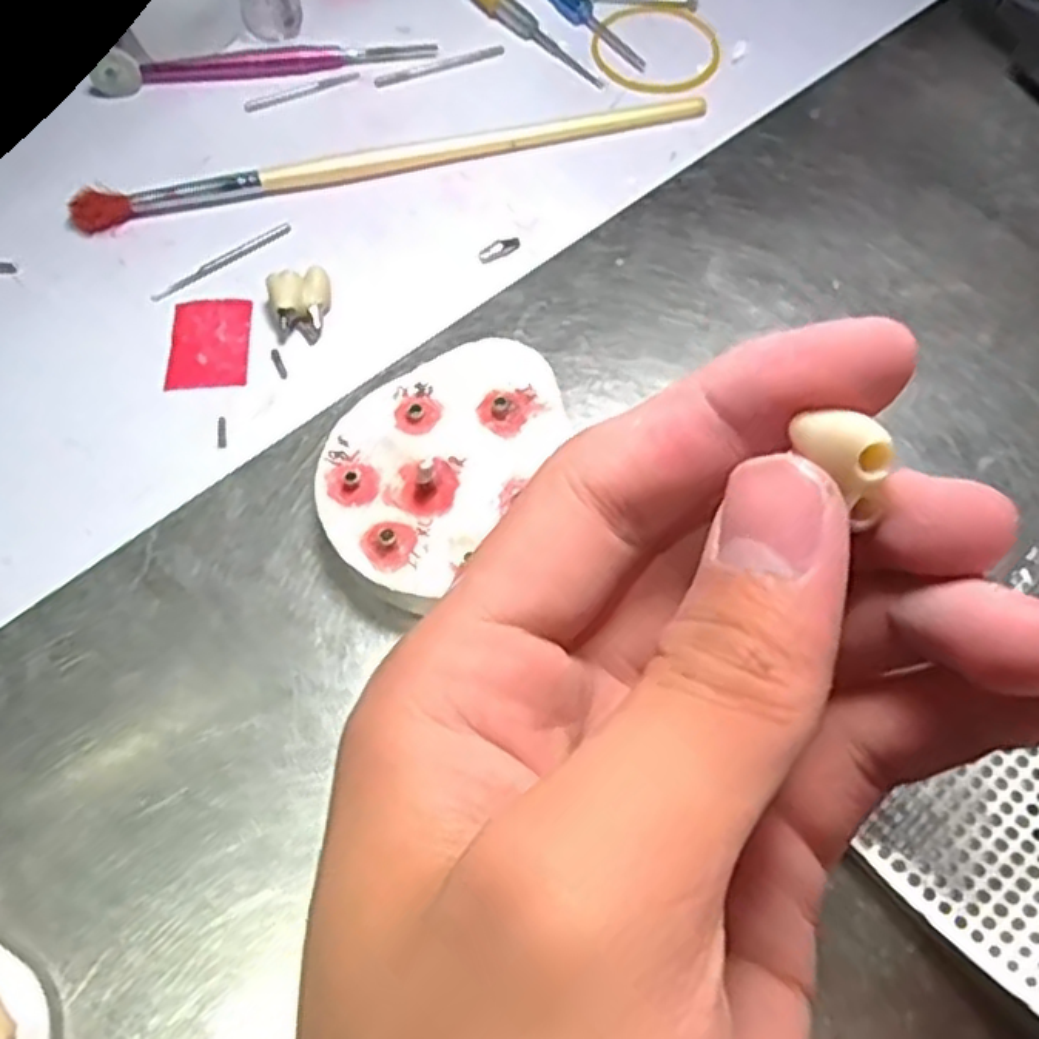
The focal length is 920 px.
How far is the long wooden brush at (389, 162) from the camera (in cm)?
27.0
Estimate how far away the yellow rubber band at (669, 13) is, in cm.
29.7
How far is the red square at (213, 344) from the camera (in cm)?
24.4
